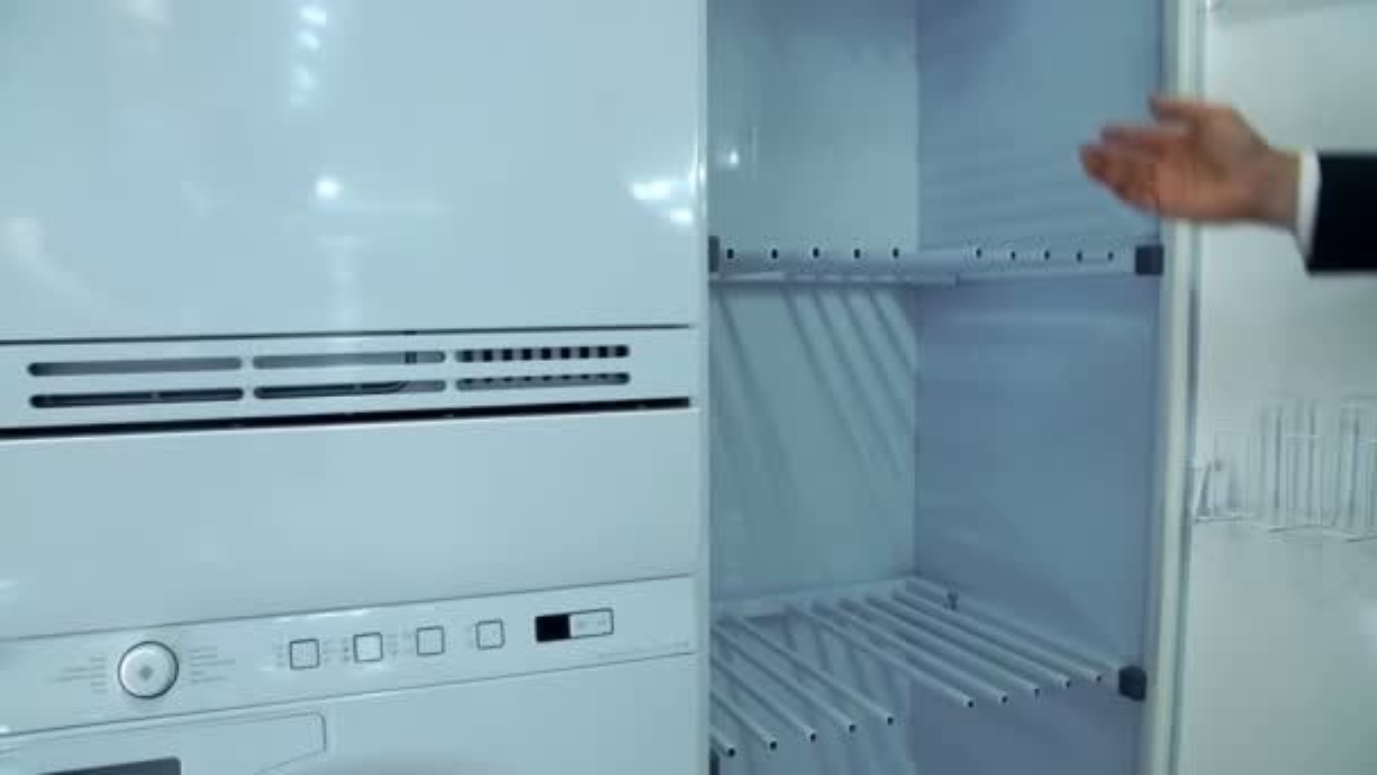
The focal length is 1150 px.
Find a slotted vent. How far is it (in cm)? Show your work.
Location: (315, 377)
Opposite edges: (26, 390), (628, 368)
Apparent size = √((628 − 26)² + (390 − 368)²) = 602 px
Actual size ≈ 52.0 cm
Depth = focal length × actual size ÷ apparent size = 1150 × 52.0 ÷ 602 = 99.3 cm
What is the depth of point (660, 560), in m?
1.108
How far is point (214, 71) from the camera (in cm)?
94.7
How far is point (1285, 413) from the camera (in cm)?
131.8
